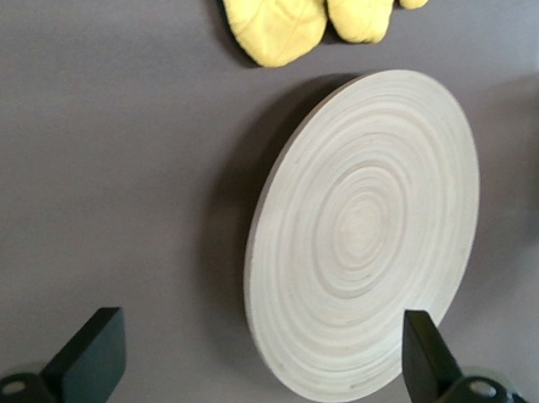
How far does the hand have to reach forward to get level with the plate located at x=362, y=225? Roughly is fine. 0.27 meters.
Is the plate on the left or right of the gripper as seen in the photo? Right.
